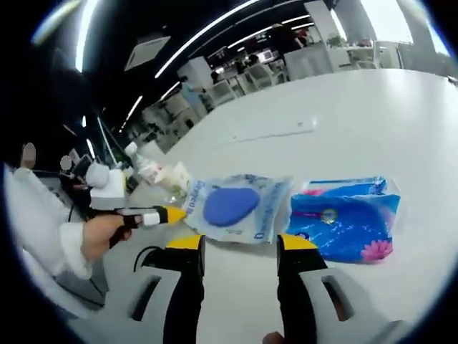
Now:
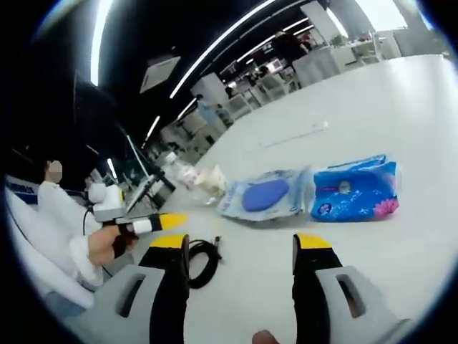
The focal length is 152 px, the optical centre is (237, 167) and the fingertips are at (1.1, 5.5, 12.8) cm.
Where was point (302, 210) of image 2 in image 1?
[269, 241]
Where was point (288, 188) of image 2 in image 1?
[258, 201]
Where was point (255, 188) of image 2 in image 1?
[219, 194]
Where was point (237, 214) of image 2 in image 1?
[196, 225]
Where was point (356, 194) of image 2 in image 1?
[342, 227]
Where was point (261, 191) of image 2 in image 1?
[226, 200]
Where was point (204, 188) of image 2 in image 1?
[164, 187]
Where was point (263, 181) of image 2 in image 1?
[230, 186]
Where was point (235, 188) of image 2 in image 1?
[198, 191]
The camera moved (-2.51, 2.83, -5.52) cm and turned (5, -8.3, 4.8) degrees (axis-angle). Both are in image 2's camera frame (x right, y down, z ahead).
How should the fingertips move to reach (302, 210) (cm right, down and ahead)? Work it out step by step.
Same point in image 1: (269, 241)
Lens distortion: small
Corrected for the turn = (269, 241) rotated by (-5, 8.3, -4.8) degrees = (303, 258)
Parallax in y = 258 - 210 = 48 px
Pixels from centre = 258 - 167 = 91 px
Depth = (focal length × move down - pixels from centre × move ahead) / parallax = (152 × 2.83 - 91 × (-5.52)) / 48 = (430.16 - (-502.32)) / 48 = 932.48 / 48 = 19.4 cm
Right of the camera ≈ 9.1 cm
Down from the camera ≈ 6.0 cm
Offset = (right, down, depth) - fingertips = (9.1, 6.0, 19.4) - (1.1, 5.5, 12.8) = (8.0, 0.5, 6.6) cm
Between the fingers? no
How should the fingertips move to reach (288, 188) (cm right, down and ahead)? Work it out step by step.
Same point in image 1: (258, 201)
Lens distortion: small
Corrected for the turn = (258, 201) rotated by (-5, 8.3, -4.8) degrees = (285, 214)
Parallax in y = 214 - 188 = 26 px
Pixels from centre = 214 - 167 = 47 px
Depth = (focal length × move down - pixels from centre × move ahead) / parallax = (152 × 2.83 - 47 × (-5.52)) / 26 = (430.16 - (-259.44)) / 26 = 689.6 / 26 = 26.5 cm
Right of the camera ≈ 9.3 cm
Down from the camera ≈ 3.8 cm
Offset = (right, down, depth) - fingertips = (9.3, 3.8, 26.5) - (1.1, 5.5, 12.8) = (8.2, -1.7, 13.7) cm
Between the fingers? no
